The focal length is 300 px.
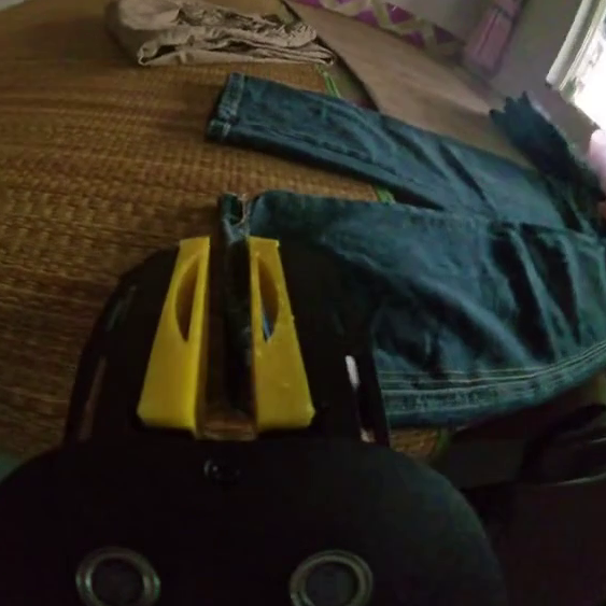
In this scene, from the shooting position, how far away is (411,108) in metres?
0.74

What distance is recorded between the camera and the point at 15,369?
14.9 cm

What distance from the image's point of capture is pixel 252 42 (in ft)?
1.61

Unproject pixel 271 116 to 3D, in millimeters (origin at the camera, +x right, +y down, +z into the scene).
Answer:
(-39, -281, 404)

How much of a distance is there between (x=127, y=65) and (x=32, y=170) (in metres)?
0.34

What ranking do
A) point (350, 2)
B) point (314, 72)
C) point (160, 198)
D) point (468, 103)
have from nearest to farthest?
point (160, 198) < point (314, 72) < point (468, 103) < point (350, 2)

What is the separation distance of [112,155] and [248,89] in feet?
0.90

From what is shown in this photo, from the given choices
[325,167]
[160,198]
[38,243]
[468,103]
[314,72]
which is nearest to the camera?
[38,243]

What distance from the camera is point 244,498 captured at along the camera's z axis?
1.98 inches

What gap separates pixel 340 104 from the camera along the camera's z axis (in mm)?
527

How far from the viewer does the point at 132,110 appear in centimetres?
32.2

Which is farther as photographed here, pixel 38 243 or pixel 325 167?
pixel 325 167

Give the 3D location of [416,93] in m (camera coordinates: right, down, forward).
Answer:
(0.429, -0.684, 0.861)

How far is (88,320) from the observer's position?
7.51 inches

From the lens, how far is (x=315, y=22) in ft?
3.72

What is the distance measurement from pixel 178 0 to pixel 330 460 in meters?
1.08

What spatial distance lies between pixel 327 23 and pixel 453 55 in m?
1.78

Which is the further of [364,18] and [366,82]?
[364,18]

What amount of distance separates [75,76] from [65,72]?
39mm

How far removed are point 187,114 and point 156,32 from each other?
0.23 m

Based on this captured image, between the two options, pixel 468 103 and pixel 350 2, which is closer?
pixel 468 103

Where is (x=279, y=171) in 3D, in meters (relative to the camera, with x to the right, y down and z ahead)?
(-0.026, -0.163, 0.358)

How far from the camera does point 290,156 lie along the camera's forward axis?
38.0 centimetres
